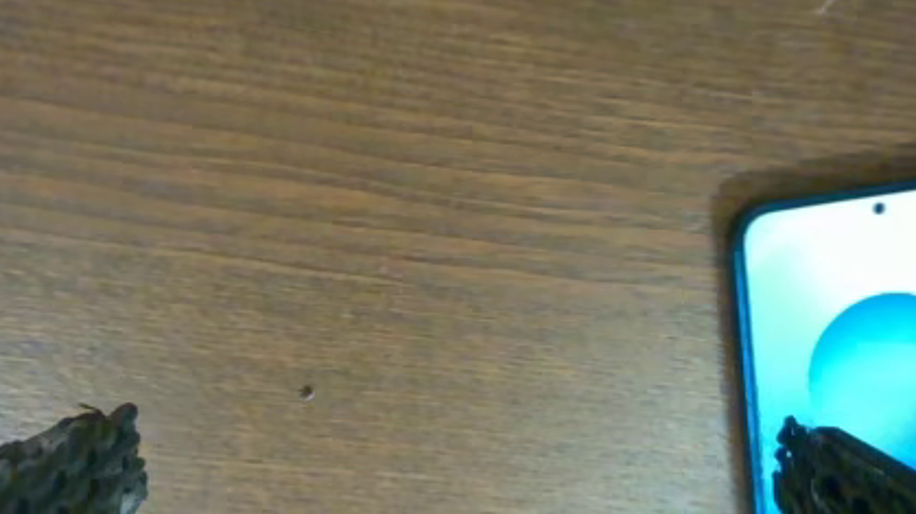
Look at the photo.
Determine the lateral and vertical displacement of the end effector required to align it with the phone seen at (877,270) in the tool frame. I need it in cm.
The alignment correction needed for the phone seen at (877,270) in the gripper's frame is 10.6 cm to the right and 2.3 cm down.

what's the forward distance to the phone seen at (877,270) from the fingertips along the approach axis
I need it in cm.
Only counting the approach direction, the phone is forward of the fingertip plane by 8.7 cm.

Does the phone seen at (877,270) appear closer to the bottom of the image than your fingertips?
Nope.

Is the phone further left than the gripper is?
Nope.

